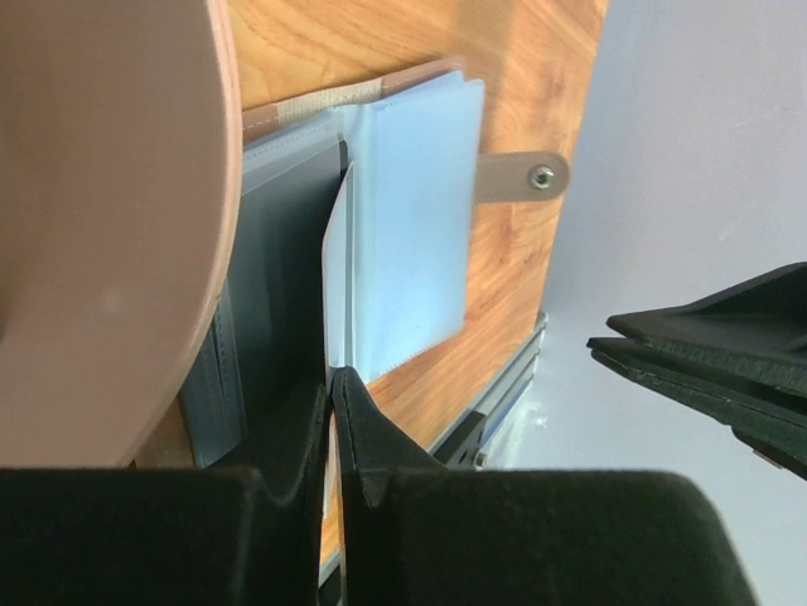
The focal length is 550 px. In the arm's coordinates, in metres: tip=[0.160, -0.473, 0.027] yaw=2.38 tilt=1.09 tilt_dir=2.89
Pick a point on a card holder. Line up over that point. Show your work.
Card holder: pixel (416, 227)
Where the gripper would land: (296, 363)
Error right in the image ~ 0.070 m
Error up in the image ~ 0.024 m
Image right, in the arm's axes = (cos(yaw), sin(yaw)) = (cos(2.38), sin(2.38)) = (-0.724, 0.690)
Image up, in the arm's axes = (-sin(yaw), cos(yaw)) = (-0.690, -0.724)
Move = error right * image right + error up * image up = 0.070 * (-0.724, 0.690) + 0.024 * (-0.690, -0.724) = (-0.067, 0.031) m
Goal = tip + move = (0.160, -0.473) + (-0.067, 0.031) = (0.093, -0.442) m
Distance to move = sqrt((-0.067)**2 + 0.031**2) = 0.074 m
Lined up before moving (within 0.02 m)? 0.074 >= 0.02, so no
